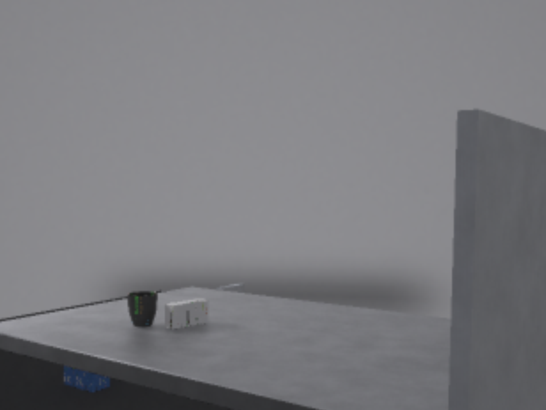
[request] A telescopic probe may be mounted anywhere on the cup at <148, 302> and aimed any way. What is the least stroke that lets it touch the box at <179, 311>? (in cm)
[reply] 2.0
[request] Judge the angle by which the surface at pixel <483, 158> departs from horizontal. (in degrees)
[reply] 90
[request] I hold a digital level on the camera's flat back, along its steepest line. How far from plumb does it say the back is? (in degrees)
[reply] 2
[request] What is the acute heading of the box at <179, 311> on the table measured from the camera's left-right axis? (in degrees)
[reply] 45
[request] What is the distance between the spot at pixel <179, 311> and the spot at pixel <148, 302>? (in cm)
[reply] 5.9
